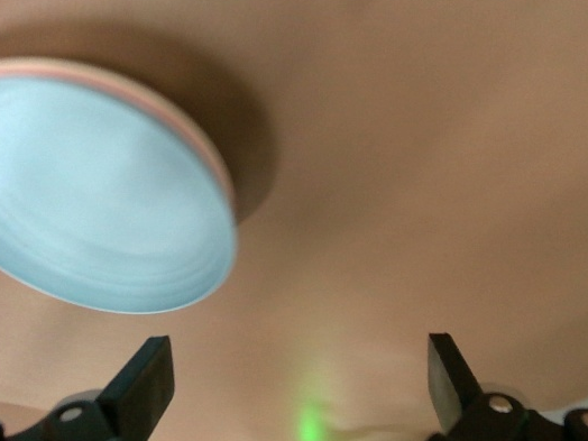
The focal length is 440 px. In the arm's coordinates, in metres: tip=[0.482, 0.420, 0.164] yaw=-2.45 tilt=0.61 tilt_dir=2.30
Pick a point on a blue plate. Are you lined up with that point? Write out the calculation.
Blue plate: pixel (94, 203)
Where the gripper would land if lowered vertically: (304, 119)
Offset right in the picture ≈ -0.144 m
Offset up in the picture ≈ -0.051 m
Picture right, in the arm's axes = (cos(yaw), sin(yaw)) = (cos(-2.45), sin(-2.45)) = (-0.770, -0.638)
Picture up, in the arm's axes = (-sin(yaw), cos(yaw)) = (0.638, -0.770)
Move = offset right × picture right + offset up × picture up = -0.144 × (-0.770, -0.638) + (-0.051) × (0.638, -0.770) = (0.078, 0.131) m
Goal = tip + move = (0.482, 0.420) + (0.078, 0.131) = (0.560, 0.551) m
Length of the move = √(0.078² + 0.131²) = 0.152 m
Lined up (within 0.02 m)? 0.152 ≥ 0.02, so no
